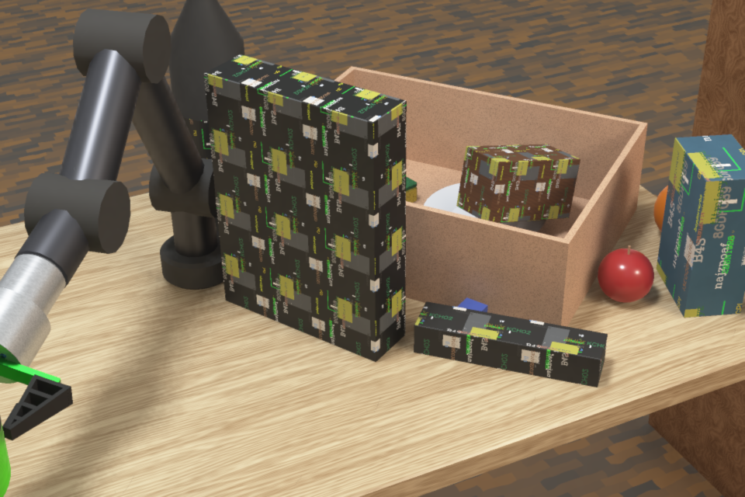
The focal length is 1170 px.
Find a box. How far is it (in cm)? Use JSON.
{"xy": [511, 343], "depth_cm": 118.0}
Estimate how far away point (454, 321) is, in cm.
121.2
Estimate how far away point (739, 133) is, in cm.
181.9
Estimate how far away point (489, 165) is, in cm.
133.2
